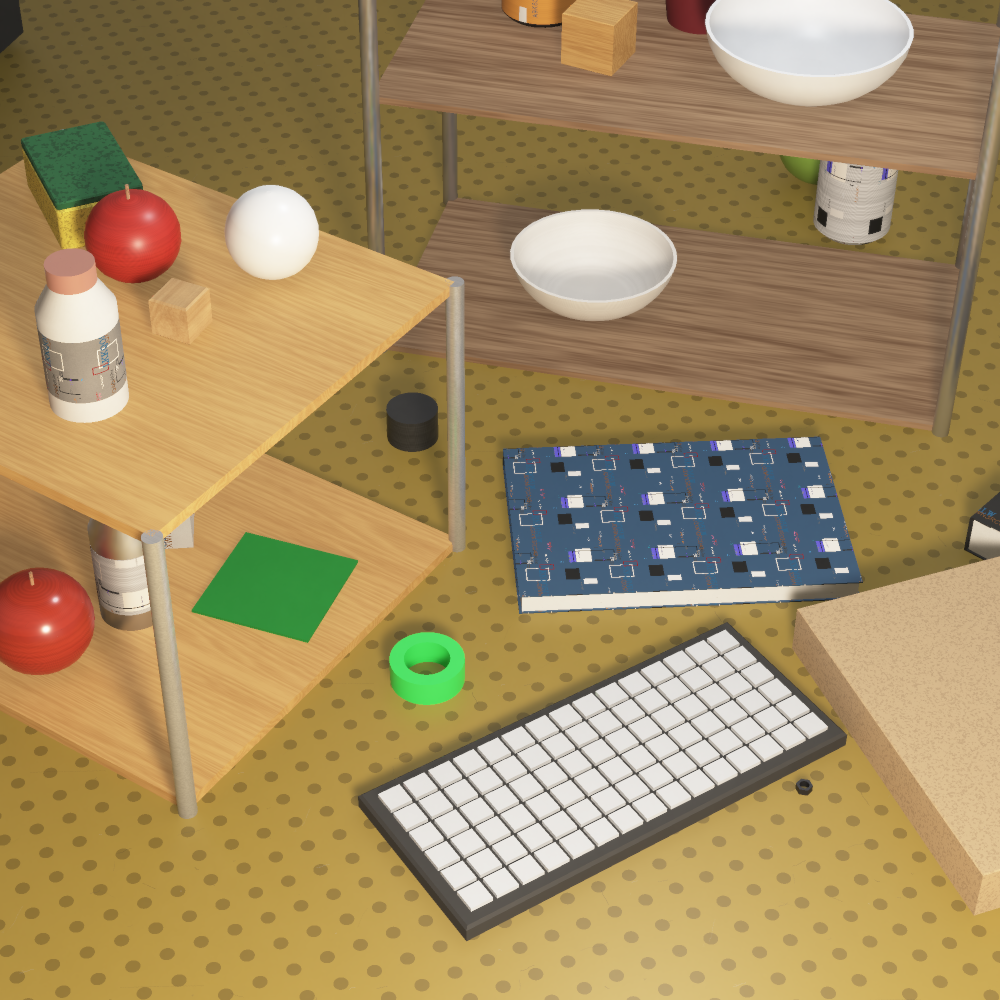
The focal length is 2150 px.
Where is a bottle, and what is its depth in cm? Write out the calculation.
Position in the image: (80, 340)
Edge pixels: (67, 249), (92, 421)
Apparent size = √((92 − 67)² + (421 − 249)²) = 174 px
Actual size ≈ 10.8 cm
Distance = focal length × actual size ÷ apparent size = 2150 × 10.8 ÷ 174 = 133.4 cm
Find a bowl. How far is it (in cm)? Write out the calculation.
Position in the image: (593, 263)
Edge pixels: (513, 265), (675, 265)
Apparent size = 675 − 513 = 162 px
Actual size ≈ 13.6 cm
Distance = focal length × actual size ÷ apparent size = 2150 × 13.6 ÷ 162 = 180.5 cm
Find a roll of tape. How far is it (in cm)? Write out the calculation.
Position in the image: (427, 684)
Edge pixels: (390, 668), (464, 668)
Apparent size = 464 − 390 = 74 px
Actual size ≈ 5.0 cm
Distance = focal length × actual size ÷ apparent size = 2150 × 5.0 ÷ 74 = 145.3 cm
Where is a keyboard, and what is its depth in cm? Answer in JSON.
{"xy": [597, 777], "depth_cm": 139.5}
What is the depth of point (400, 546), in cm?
158.0
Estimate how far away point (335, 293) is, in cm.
142.9
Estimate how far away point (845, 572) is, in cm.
154.9
